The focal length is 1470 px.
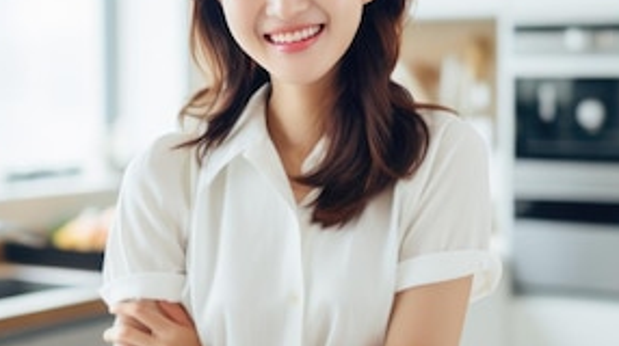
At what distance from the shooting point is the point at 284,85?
1535 mm

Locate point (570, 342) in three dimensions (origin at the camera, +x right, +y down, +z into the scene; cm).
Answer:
(77, 50, 439)

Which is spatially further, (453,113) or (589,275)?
(589,275)

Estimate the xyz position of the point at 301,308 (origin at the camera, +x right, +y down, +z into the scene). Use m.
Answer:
(-0.01, 0.13, 1.46)

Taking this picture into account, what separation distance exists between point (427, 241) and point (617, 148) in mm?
3012

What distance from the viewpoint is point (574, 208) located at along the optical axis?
175 inches

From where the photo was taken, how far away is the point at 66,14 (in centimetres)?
497

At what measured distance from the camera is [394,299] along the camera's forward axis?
4.79ft

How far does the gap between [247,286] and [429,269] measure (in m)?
0.18

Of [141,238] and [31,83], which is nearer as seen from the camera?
[141,238]

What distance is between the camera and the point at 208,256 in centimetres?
151

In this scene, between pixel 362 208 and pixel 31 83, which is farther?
pixel 31 83

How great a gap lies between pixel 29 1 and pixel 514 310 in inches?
73.5

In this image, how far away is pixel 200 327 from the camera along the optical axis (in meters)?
1.51

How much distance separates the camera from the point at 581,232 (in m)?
4.43

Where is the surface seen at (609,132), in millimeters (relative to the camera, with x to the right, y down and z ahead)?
(883, -119, 4379)

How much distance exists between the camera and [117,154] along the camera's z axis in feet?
15.8

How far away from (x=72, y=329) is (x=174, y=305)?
2.21 m

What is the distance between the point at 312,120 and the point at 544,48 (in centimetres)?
300

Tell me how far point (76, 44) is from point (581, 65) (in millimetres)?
1723

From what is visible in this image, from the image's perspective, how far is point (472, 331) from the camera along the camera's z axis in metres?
4.40
